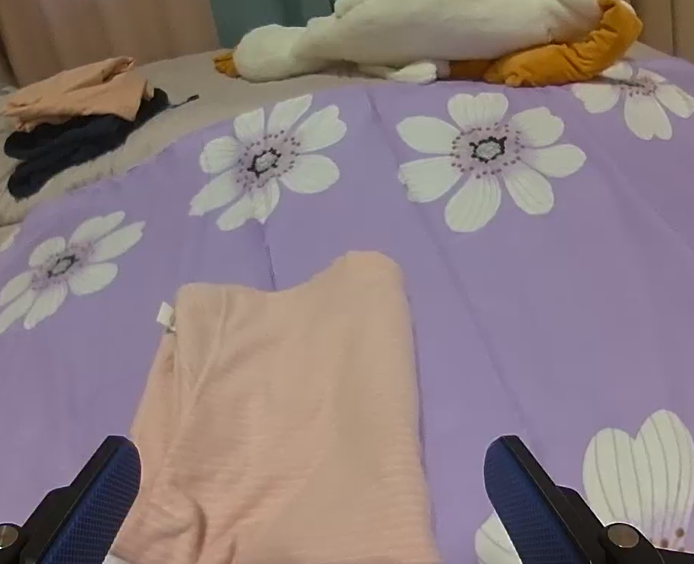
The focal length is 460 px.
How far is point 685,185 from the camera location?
441mm

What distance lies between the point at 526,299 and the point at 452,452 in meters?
0.155

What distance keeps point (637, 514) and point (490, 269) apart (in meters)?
0.244

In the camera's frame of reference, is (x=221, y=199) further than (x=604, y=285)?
Yes

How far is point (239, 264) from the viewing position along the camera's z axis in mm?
471

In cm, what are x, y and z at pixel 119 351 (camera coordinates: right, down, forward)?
(-21.5, 6.4, 39.5)

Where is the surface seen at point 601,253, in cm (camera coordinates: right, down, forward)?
(23.5, -2.9, 38.0)

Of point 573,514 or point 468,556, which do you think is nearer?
point 573,514

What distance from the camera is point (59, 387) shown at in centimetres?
36.6

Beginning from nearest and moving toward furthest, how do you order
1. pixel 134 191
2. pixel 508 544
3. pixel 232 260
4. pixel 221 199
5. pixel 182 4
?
pixel 508 544
pixel 232 260
pixel 221 199
pixel 134 191
pixel 182 4

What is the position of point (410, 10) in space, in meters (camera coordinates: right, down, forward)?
(0.098, -0.402, 0.594)

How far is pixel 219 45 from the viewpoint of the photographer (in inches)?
50.35

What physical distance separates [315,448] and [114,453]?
0.186 metres

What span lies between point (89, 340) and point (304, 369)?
257 mm

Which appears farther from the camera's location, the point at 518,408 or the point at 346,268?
the point at 346,268

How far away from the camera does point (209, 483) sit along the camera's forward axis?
0.244 metres

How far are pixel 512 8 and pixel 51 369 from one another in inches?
29.14

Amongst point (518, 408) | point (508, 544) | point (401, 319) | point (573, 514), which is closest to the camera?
point (573, 514)

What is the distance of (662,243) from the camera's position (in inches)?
14.80

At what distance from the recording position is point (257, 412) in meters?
0.283

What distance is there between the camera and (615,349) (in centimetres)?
30.3

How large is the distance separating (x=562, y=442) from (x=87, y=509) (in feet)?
0.881

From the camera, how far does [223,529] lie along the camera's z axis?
0.225m
